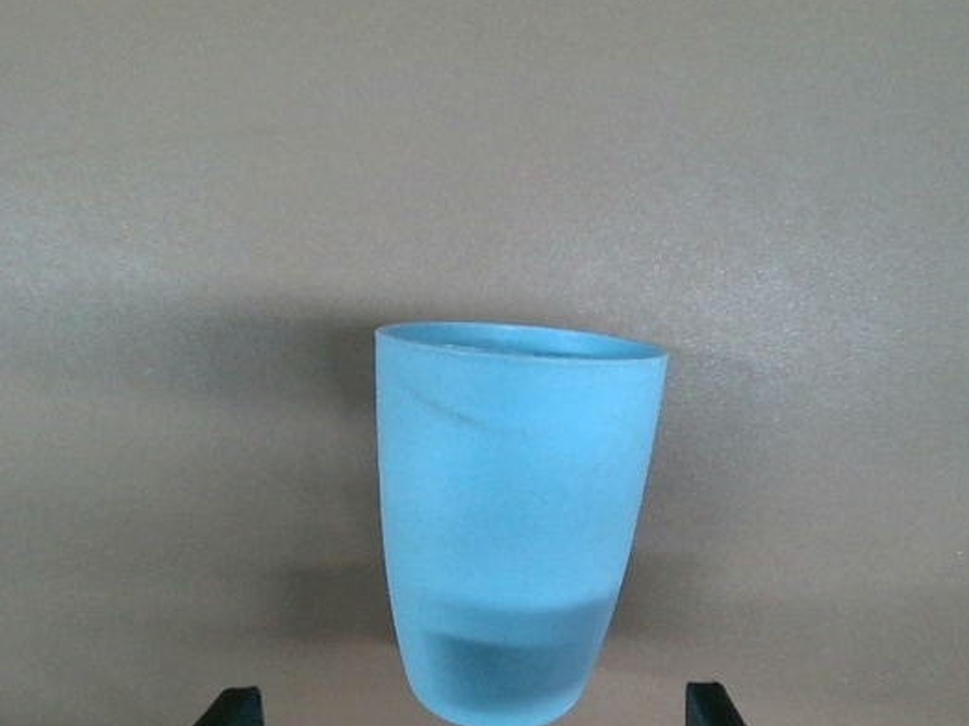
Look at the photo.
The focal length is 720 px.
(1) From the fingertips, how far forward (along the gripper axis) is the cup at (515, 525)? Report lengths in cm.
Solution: 1.1 cm
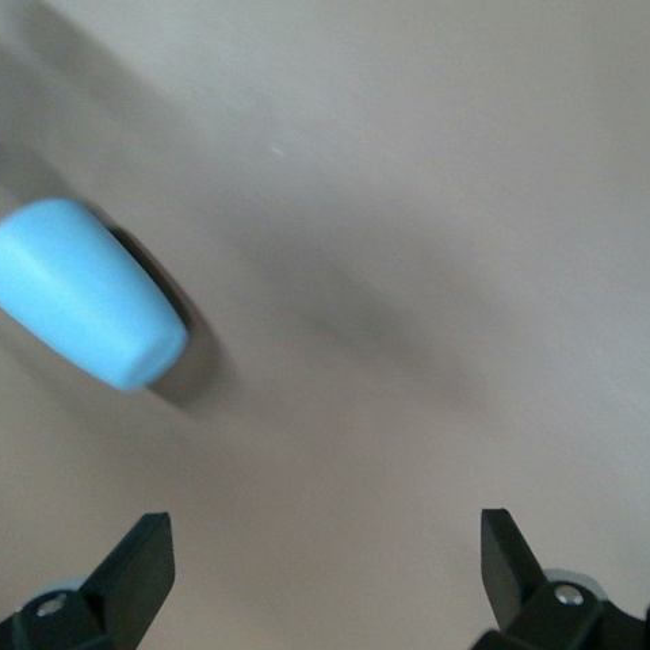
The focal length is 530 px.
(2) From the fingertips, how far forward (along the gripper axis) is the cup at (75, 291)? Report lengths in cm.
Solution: 12.9 cm
